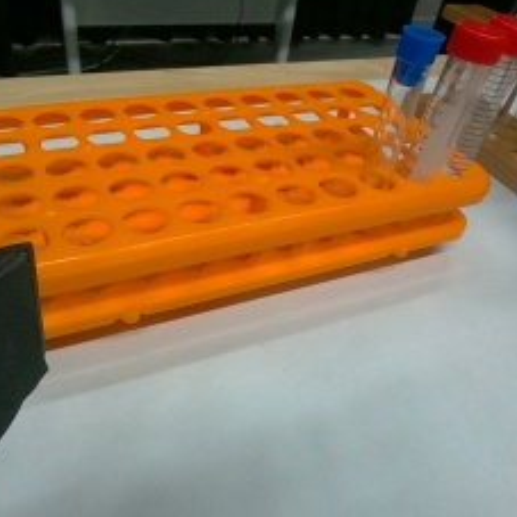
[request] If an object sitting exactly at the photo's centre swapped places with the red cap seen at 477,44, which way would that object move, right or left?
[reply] Right
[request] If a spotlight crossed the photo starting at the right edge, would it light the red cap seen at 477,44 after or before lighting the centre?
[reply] Before
